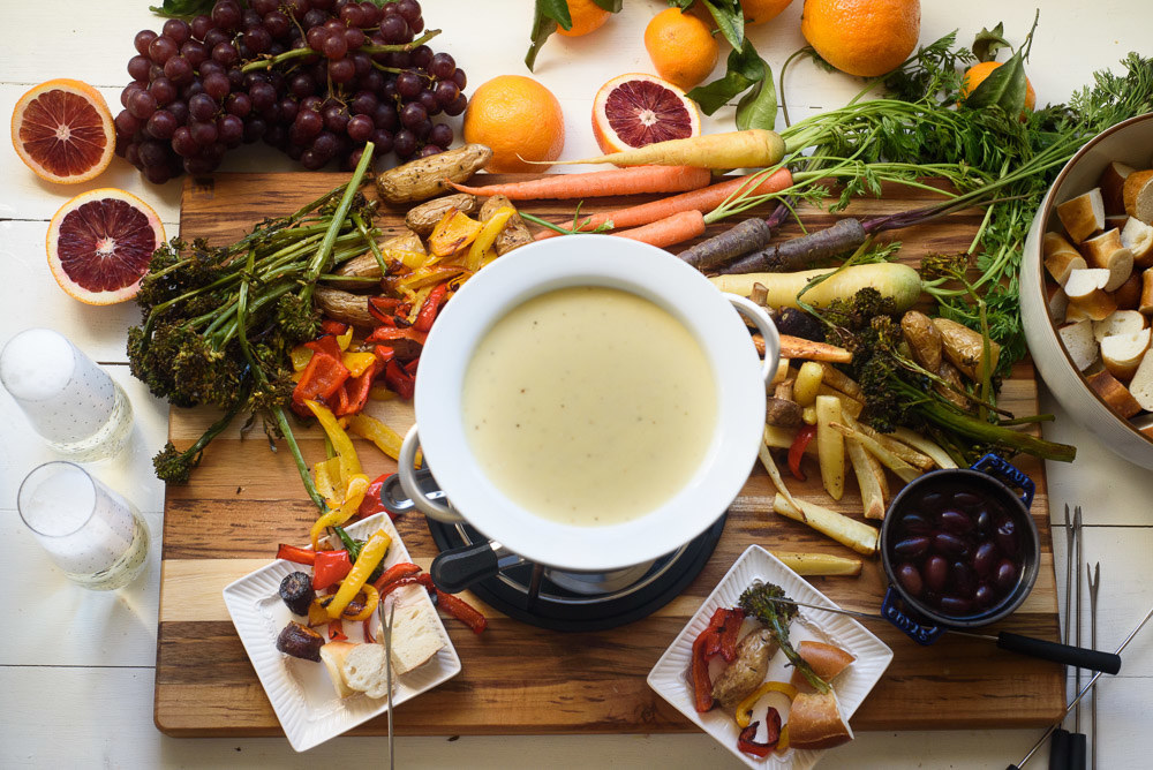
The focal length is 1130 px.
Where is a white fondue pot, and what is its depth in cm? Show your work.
Pixel: (603, 273)
Edges: (399, 463), (776, 339)
Size in pixels = √((776 − 399)² + (463 − 339)²) = 397 px
Physical size ≈ 21.4 cm
Distance from the camera = focal length × physical size / size in pixels = 1130 × 21.4 / 397 = 60.9 cm
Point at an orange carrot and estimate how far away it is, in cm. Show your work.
Pixel: (601, 182)
Edges: (453, 187), (711, 175)
Size in pixels = √((711 − 453)² + (187 − 175)²) = 258 px
Physical size ≈ 19.3 cm
Distance from the camera = focal length × physical size / size in pixels = 1130 × 19.3 / 258 = 84.5 cm
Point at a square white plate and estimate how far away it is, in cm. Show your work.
Pixel: (307, 677)
Edges: (224, 601), (411, 697)
Size in pixels = √((411 − 224)² + (697 − 601)²) = 210 px
Physical size ≈ 13.6 cm
Distance from the camera = focal length × physical size / size in pixels = 1130 × 13.6 / 210 = 73.2 cm
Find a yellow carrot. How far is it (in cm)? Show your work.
Pixel: (703, 151)
Edges: (560, 160), (784, 146)
Size in pixels = √((784 − 560)² + (160 − 146)²) = 224 px
Physical size ≈ 16.5 cm
Distance from the camera = focal length × physical size / size in pixels = 1130 × 16.5 / 224 = 83.2 cm
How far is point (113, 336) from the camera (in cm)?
83.6
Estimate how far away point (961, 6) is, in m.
0.915
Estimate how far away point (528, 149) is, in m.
0.840
